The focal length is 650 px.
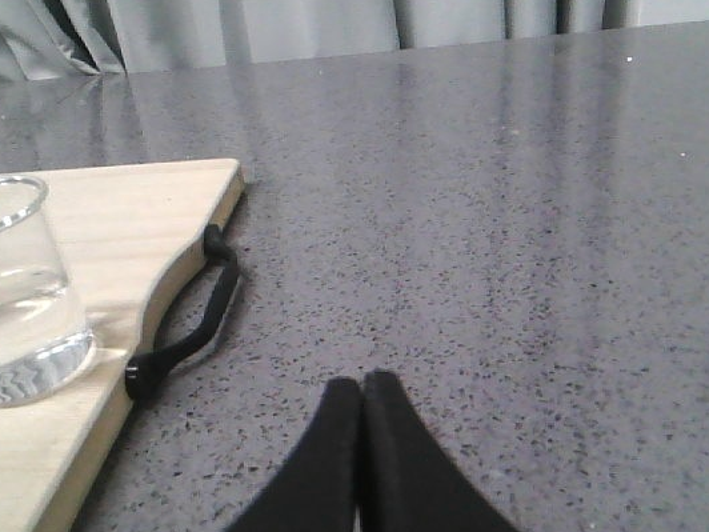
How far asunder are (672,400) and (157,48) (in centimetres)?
63.2

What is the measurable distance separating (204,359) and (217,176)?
5.58 inches

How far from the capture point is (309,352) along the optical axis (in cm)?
24.9

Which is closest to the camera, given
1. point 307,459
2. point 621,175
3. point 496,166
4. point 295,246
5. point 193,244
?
point 307,459

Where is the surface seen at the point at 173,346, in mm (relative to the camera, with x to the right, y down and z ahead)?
(-66, 29, 241)

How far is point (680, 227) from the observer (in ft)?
0.990

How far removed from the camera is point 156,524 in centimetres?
18.9

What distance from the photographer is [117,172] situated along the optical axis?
0.385 meters

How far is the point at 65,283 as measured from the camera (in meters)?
0.220

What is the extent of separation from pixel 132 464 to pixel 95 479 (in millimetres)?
11

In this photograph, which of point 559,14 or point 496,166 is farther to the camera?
point 559,14

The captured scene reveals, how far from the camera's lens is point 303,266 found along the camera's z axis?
30.6 cm

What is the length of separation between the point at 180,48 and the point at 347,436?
685mm

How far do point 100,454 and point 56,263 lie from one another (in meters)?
0.062

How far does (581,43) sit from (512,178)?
0.325 meters

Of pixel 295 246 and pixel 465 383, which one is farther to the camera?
pixel 295 246

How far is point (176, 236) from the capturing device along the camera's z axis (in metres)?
0.306

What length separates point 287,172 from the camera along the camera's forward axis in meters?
0.409

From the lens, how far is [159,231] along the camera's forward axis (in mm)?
312

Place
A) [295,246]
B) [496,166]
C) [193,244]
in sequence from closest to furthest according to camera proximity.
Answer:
[193,244] < [295,246] < [496,166]

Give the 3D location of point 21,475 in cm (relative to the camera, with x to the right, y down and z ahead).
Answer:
(-9.2, 5.8, 18.6)

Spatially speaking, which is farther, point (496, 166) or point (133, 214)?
point (496, 166)

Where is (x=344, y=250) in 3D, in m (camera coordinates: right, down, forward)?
(-0.005, -0.008, 0.316)
